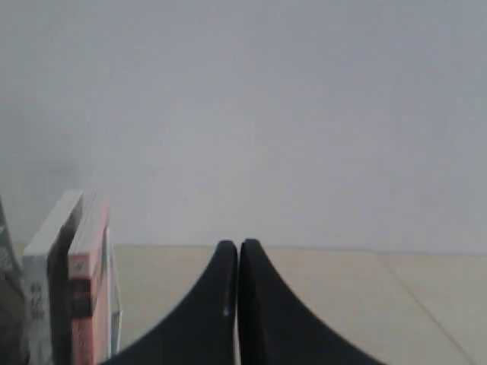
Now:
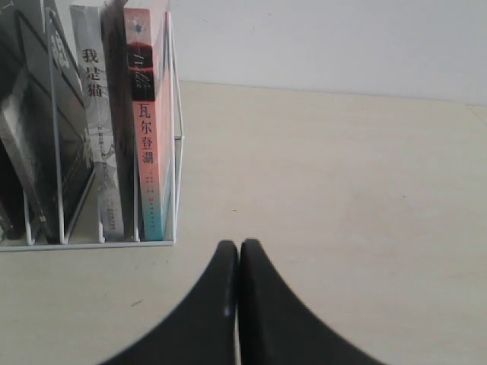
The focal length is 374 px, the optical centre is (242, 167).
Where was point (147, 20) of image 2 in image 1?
[87, 261]
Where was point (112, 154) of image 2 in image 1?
[50, 363]
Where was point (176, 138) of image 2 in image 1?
[114, 315]
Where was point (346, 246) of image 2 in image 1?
out of view
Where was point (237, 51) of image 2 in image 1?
[174, 214]
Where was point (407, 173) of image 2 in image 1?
hidden
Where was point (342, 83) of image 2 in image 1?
[268, 235]
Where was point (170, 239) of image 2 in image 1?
out of view
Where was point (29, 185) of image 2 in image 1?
out of view
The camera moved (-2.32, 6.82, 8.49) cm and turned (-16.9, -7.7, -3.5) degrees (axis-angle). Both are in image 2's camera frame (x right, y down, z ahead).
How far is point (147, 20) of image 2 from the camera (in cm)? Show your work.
In image 1: (87, 261)
Lens distortion: small
Without the rotation = (87, 261) rotated by (16.9, 7.7, 3.5) degrees = (145, 140)
Disparity in y = 140 - 20 = 120 px
Pixels from centre = 140 - 167 = -27 px
Depth = (focal length * move down - pixels from centre * move ahead) / disparity = (374 * 6.82 - (-27) * 8.49) / 120 = (2550.68 - (-229.23)) / 120 = 2779.91 / 120 = 23.2 cm
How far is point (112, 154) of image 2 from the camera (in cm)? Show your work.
In image 1: (50, 363)
Lens distortion: small
Without the rotation = (50, 363) rotated by (16.9, 7.7, 3.5) degrees = (117, 223)
Disparity in y = 223 - 154 = 69 px
Pixels from centre = 223 - 167 = 56 px
Depth = (focal length * move down - pixels from centre * move ahead) / disparity = (374 * 6.82 - 56 * 8.49) / 69 = (2550.68 - 475.44) / 69 = 2075.24 / 69 = 30.1 cm
